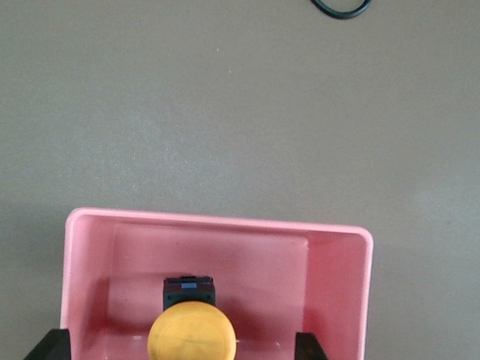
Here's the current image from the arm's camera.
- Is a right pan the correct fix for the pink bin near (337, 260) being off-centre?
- yes
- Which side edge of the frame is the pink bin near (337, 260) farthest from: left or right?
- left
